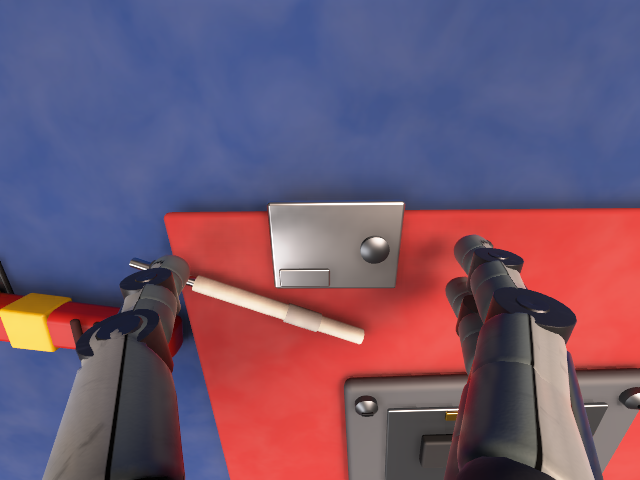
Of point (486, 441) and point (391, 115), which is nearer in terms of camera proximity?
point (486, 441)

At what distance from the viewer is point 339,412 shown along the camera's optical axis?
0.657ft

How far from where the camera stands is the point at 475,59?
4.83 inches

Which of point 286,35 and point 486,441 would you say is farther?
point 286,35

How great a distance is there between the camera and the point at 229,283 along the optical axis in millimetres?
158

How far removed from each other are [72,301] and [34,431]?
0.182 metres

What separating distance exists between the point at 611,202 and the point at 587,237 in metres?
0.029

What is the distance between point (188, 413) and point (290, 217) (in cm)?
21.5

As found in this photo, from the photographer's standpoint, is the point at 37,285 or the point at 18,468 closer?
the point at 37,285

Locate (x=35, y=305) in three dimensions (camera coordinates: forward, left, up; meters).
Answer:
(0.165, 0.188, -0.043)

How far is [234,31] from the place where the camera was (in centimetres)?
12.1

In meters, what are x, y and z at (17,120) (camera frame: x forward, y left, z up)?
(0.137, 0.166, 0.066)

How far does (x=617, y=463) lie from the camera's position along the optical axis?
0.217 meters

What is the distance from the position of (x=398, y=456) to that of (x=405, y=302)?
134 millimetres

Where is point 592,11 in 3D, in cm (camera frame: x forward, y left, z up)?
(11.5, -12.6, 10.5)

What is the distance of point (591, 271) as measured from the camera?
14.9cm

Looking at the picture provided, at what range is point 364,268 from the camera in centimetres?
14.6

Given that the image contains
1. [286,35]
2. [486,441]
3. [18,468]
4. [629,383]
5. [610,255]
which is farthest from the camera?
[18,468]

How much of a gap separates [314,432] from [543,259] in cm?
21.3

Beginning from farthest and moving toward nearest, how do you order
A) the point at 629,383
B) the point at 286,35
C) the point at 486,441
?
the point at 629,383
the point at 286,35
the point at 486,441

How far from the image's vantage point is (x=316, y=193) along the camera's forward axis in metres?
0.149

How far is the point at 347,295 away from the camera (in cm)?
15.9

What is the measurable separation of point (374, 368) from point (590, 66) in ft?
0.690
